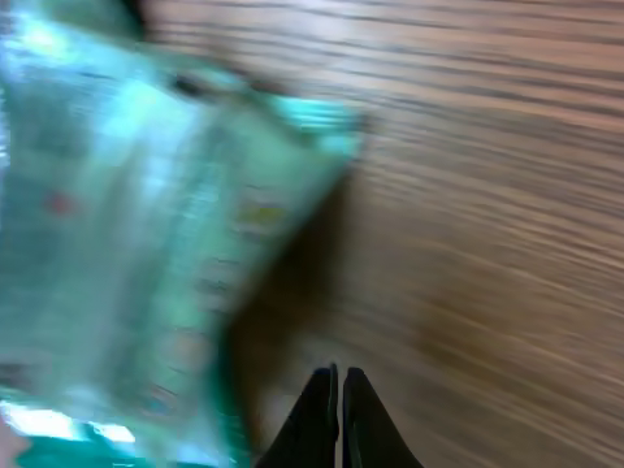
Pixel (96, 411) has a depth from the camera of 12.8 cm.
Pixel (486, 252) sits 9.2 cm from the camera.
The distance from pixel (486, 252) to pixel (528, 419) is 4.0 cm.
From the lens, pixel (564, 294) is about 8.5 cm away.
